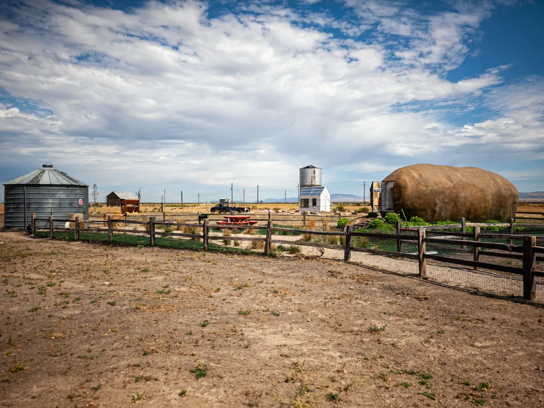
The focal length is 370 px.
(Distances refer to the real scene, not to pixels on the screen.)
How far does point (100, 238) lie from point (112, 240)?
4.40ft

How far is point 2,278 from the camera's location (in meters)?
10.3

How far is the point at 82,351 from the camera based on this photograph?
5.47m

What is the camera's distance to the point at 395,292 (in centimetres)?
916

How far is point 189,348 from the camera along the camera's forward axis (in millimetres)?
5575

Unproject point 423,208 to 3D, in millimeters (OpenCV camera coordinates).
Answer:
(8959, 268, 22027)

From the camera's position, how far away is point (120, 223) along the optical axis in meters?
31.7

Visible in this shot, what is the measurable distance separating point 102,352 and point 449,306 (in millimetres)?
6724

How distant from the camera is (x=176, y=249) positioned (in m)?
16.5

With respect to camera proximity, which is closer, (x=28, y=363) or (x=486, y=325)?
(x=28, y=363)

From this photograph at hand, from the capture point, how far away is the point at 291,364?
5.13 m

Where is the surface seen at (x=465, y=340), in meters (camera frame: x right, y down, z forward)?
(3.14, 2.21, 6.03)

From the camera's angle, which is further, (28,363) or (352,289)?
(352,289)

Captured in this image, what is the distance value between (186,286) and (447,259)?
6.96 m

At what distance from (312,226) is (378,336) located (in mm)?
17560

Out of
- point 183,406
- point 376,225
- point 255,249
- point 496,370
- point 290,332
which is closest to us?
point 183,406

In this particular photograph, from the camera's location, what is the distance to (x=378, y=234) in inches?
478

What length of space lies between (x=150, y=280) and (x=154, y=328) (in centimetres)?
411

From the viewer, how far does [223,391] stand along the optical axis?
4.39m

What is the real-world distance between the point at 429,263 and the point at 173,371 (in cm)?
1101

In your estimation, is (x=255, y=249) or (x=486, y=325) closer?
(x=486, y=325)

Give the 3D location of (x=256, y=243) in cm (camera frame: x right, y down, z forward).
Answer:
(-74, 186, 1728)

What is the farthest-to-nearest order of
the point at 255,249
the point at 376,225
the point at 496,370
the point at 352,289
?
the point at 376,225 → the point at 255,249 → the point at 352,289 → the point at 496,370
